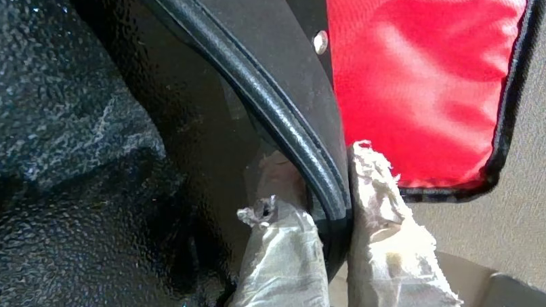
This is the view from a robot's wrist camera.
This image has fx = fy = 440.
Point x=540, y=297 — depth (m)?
0.350
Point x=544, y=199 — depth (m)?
0.293
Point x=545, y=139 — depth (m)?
0.266
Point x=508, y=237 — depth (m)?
0.331
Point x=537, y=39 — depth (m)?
0.235
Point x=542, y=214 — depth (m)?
0.301
